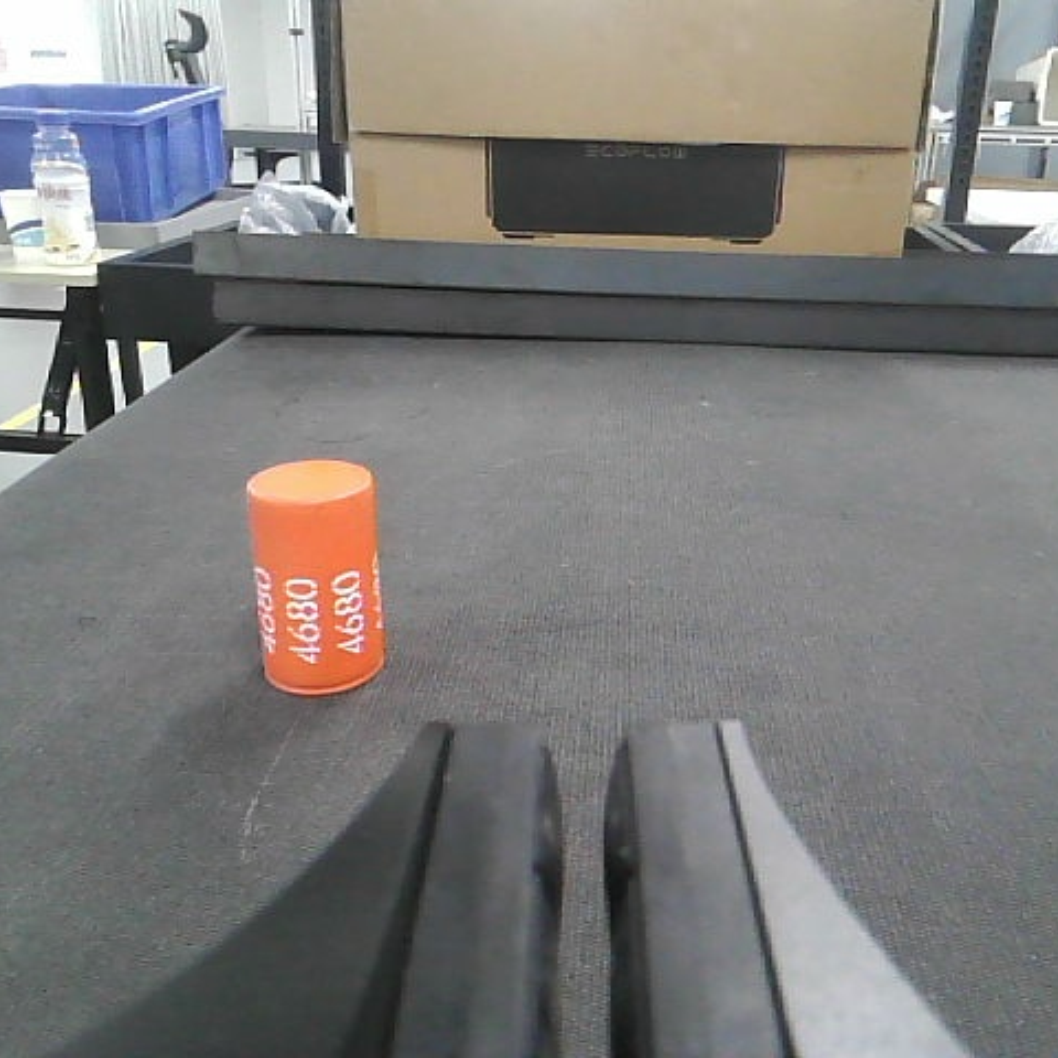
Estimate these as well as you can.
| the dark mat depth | 0.522 m |
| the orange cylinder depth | 0.396 m |
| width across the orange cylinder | 0.044 m |
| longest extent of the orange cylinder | 0.090 m |
